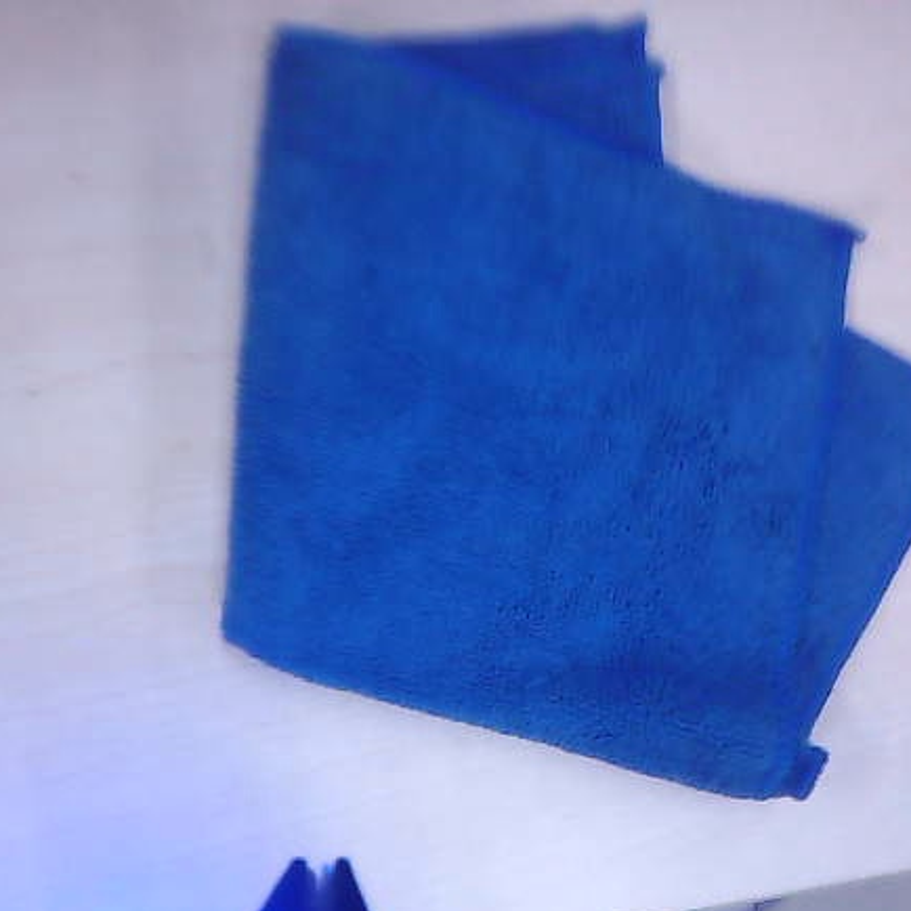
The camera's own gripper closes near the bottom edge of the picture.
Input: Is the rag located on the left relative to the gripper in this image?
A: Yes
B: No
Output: B
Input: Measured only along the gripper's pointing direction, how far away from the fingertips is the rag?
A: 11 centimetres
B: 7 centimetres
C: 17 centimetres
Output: C
